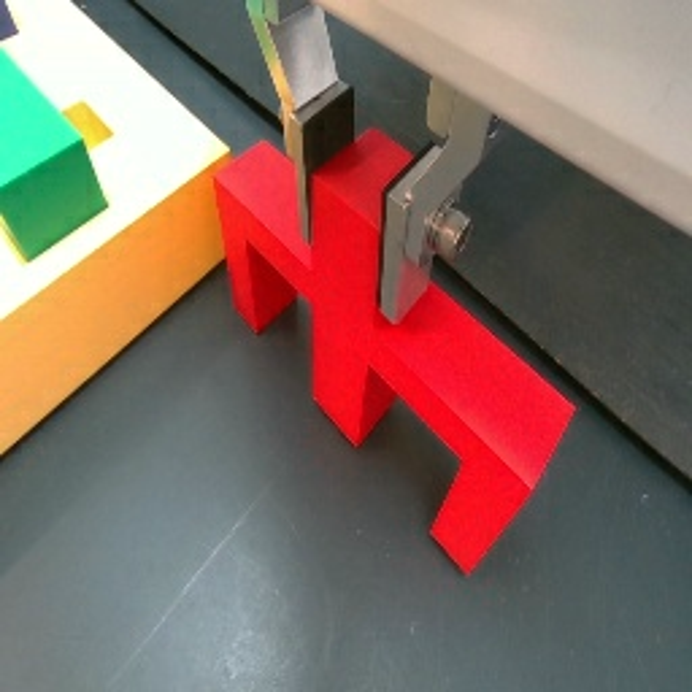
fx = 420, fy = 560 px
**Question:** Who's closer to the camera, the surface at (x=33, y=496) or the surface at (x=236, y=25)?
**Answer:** The surface at (x=33, y=496).

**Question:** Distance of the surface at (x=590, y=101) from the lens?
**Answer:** 0.061 m.

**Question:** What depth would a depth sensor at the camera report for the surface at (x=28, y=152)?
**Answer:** 0.161 m.

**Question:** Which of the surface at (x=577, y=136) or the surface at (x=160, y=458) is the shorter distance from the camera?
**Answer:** The surface at (x=577, y=136).

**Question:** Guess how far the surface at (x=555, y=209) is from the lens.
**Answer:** 0.221 m.

